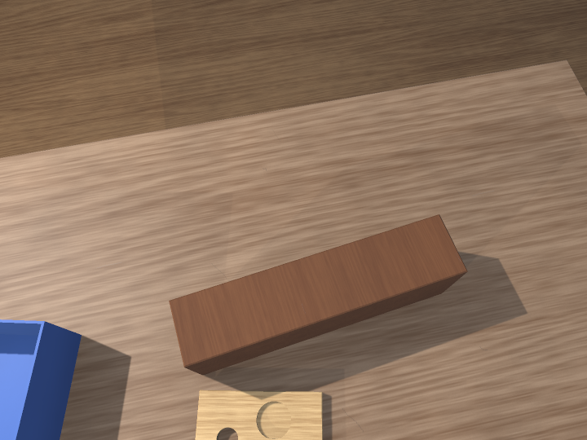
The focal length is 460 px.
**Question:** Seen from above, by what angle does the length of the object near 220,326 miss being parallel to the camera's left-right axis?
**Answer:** 18°

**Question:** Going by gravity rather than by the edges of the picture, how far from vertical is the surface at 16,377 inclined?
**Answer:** 90°

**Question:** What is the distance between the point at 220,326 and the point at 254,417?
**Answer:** 75 mm

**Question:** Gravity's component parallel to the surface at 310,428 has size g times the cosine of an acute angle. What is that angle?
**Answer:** 90°

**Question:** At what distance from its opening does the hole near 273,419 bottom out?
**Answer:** 3 mm

